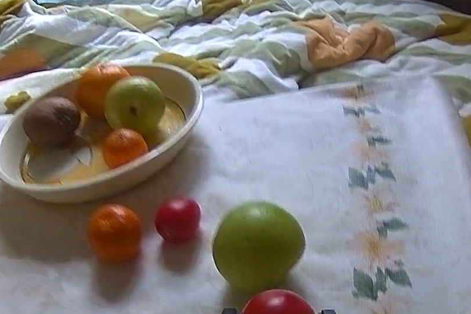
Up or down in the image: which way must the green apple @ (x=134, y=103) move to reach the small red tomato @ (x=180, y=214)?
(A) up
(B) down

B

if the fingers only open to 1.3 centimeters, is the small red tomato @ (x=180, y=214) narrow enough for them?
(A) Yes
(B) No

B

